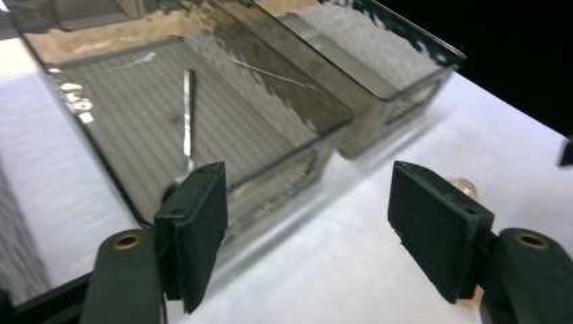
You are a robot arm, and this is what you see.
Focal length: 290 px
> From the camera, how far is the metal spoon at column 187, row 122, in cm?
27.5 centimetres or so.
> which one closer to camera, the spot at pixel column 53, row 222 or the spot at pixel column 261, row 137?
I'd say the spot at pixel column 53, row 222.
> How far is the spot at pixel column 377, row 193 from where the picture was taken, in cm?
It's 26.7 centimetres away.
> nearer the camera? the spot at pixel column 369, row 224 or the spot at pixel column 503, row 293
The spot at pixel column 503, row 293 sits closer.
> Would the spot at pixel column 449, row 191 be more than 5 centimetres from the camera in this shot?
Yes.
> I'd like the distance from the camera to the spot at pixel column 357, row 178. [cm]
That's 27.4 centimetres.
> Distance between the metal spoon at column 187, row 122 and the spot at pixel column 503, row 293 please
[cm]
Best guess: 26.4 centimetres.
